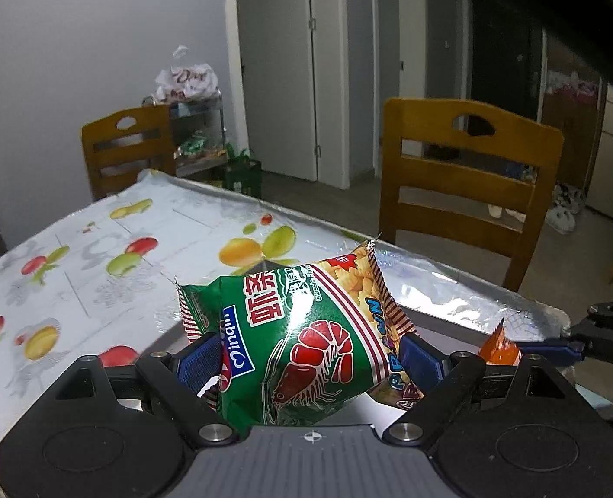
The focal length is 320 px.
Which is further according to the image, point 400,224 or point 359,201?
point 359,201

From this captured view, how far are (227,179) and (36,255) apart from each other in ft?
3.829

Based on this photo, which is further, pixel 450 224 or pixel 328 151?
pixel 328 151

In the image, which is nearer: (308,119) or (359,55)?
(359,55)

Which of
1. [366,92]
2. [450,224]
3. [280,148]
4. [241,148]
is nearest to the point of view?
[450,224]

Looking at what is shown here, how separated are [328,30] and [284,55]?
1.465 ft

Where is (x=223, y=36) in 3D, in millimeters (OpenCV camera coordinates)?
(-426, -1092, 1361)

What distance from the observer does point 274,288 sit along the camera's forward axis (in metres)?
0.134

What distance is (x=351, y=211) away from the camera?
219.1 cm

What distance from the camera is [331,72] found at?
2109 millimetres

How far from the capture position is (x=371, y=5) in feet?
6.401

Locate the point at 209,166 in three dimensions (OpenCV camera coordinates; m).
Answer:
(-0.443, -0.379, 1.409)

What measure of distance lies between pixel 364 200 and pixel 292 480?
2.376m

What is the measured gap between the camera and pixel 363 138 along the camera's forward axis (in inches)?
98.68

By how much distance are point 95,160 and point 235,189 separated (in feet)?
2.352

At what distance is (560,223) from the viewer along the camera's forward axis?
188.2 centimetres

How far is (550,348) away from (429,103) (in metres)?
0.651

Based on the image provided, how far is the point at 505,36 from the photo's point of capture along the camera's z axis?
2.568 m

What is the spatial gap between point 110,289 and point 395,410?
343 mm

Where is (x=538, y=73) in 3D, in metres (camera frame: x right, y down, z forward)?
(2.525, -1.972, 2.479)

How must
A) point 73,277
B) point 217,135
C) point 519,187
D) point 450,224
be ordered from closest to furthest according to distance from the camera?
point 73,277, point 519,187, point 450,224, point 217,135

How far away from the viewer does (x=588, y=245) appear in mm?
1703

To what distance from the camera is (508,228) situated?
67.4 cm
